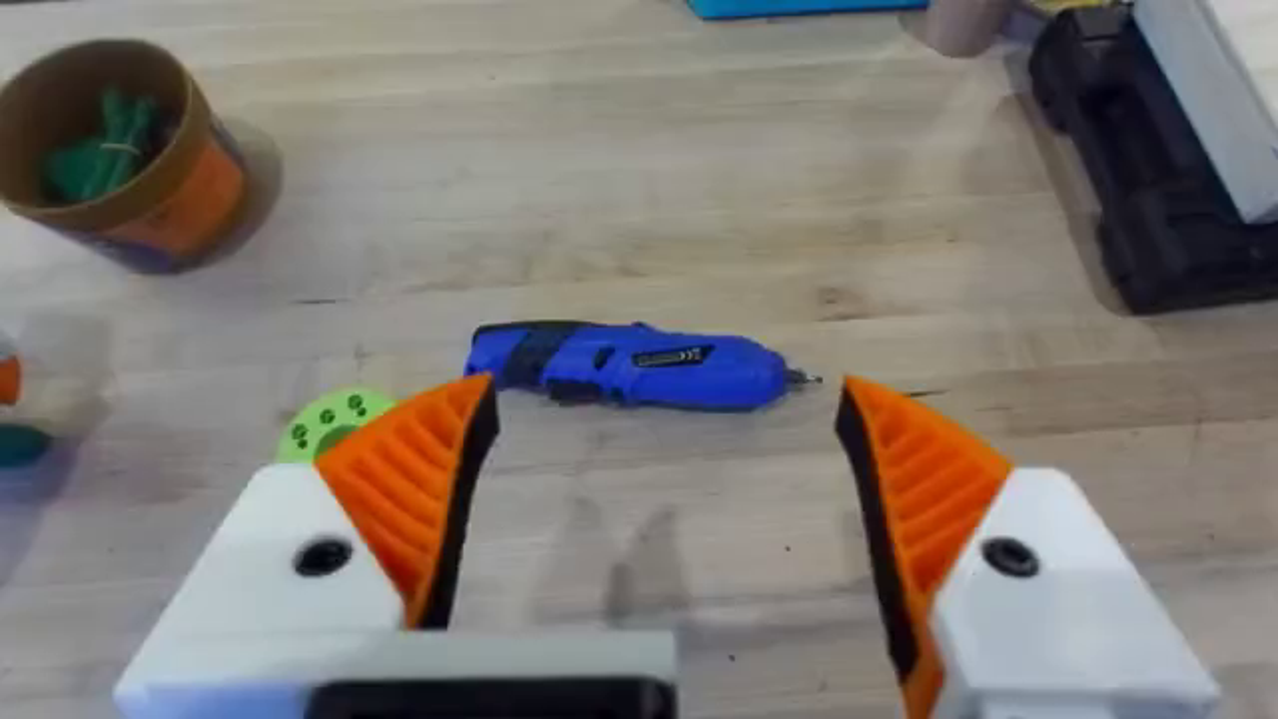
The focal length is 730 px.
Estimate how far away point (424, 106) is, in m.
0.590
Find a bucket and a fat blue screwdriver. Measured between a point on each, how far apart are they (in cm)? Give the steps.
Bucket: at (156, 222), depth: about 48.5 cm
Fat blue screwdriver: at (592, 362), depth: about 45.4 cm
Offset across the image: about 30.6 cm
Depth offset = 48.5 - 45.4 = 3.1 cm
Distance = sqrt(offset across the image^2 + depth offset^2) = sqrt(30.6^2 + 3.1^2) = 30.8 cm
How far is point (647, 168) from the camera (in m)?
0.563
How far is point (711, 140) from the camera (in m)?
0.572
